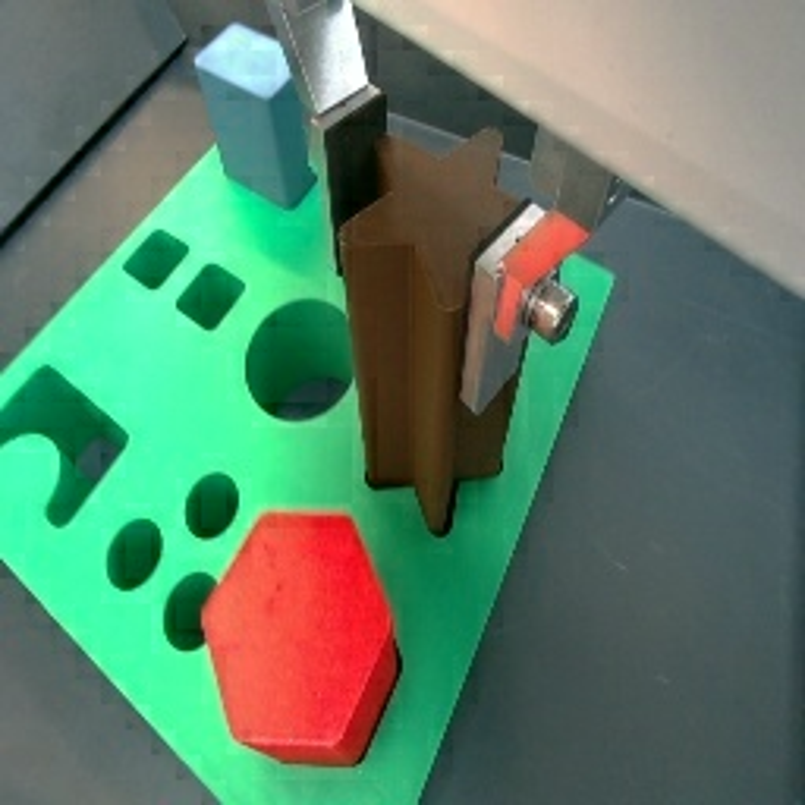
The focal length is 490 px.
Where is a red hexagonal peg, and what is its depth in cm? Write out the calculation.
Location: (300, 633)
Endpoints: (205, 639), (394, 639)
Apparent size = 394 − 205 = 189 px
Real size ≈ 4.9 cm
Distance from the camera = focal length × real size / apparent size = 490 × 4.9 / 189 = 12.7 cm
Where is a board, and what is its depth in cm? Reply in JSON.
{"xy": [95, 410], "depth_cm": 23.0}
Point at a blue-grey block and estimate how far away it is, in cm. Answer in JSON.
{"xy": [262, 114], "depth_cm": 23.5}
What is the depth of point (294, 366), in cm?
26.6
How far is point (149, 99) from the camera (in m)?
0.399
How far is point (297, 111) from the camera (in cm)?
24.3
